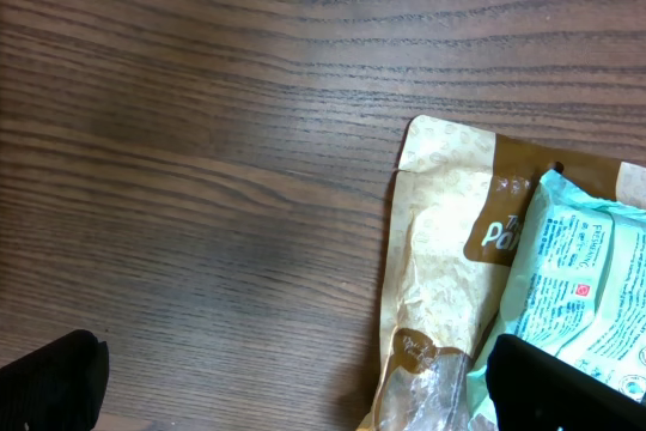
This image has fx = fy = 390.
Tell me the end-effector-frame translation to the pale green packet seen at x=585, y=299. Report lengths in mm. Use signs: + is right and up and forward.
(136, -39, 70)
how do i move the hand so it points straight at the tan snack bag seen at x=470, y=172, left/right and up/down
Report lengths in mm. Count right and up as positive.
(89, 8)
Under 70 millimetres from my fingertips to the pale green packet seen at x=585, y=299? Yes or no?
No
